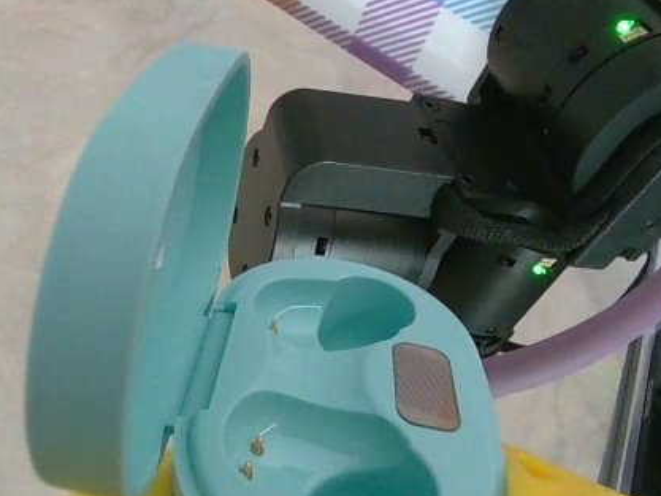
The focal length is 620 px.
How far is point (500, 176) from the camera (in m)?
0.19
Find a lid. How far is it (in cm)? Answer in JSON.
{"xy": [135, 255], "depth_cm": 5.3}
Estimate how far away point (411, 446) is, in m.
0.07
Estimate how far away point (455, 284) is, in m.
0.23
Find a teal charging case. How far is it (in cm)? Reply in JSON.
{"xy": [314, 390], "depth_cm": 7.7}
